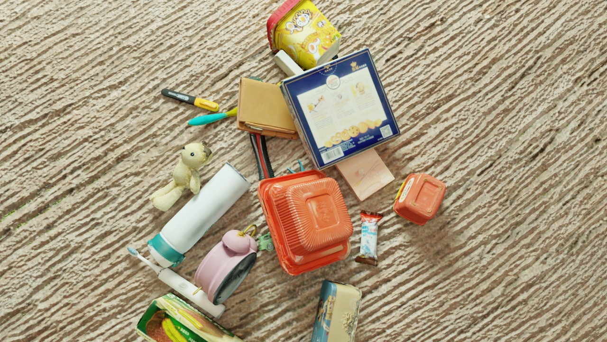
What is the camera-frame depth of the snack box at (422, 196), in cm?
84.4
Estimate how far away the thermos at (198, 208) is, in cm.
82.9
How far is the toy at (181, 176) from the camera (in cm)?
82.9
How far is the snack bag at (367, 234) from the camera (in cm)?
85.5
